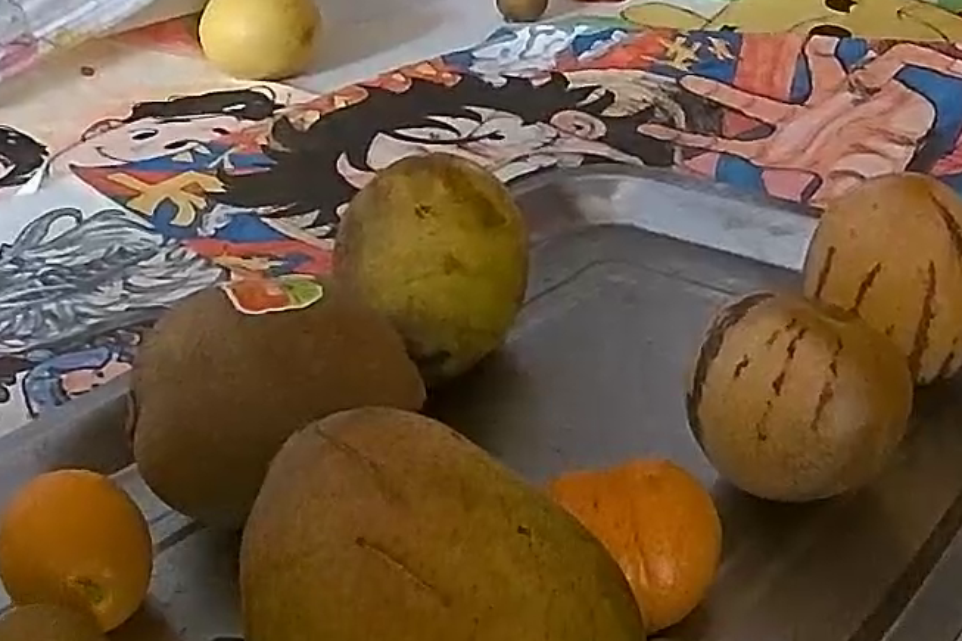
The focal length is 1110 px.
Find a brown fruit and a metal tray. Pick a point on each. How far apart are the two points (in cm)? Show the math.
Brown fruit: at (799, 397), depth ≈ 20.6 cm
Metal tray: at (840, 603), depth ≈ 20.4 cm
Difference across the image ≈ 4.1 cm
Depth difference = 20.6 - 20.4 = 0.2 cm
Straight-line distance = sqrt(difference across the image^2 + depth difference^2) = sqrt(4.1^2 + 0.2^2) = 4.1 cm
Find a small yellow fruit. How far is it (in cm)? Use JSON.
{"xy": [258, 31], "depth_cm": 51.2}
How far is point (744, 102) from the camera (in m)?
0.43
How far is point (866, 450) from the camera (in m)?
0.21
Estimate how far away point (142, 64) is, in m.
0.54
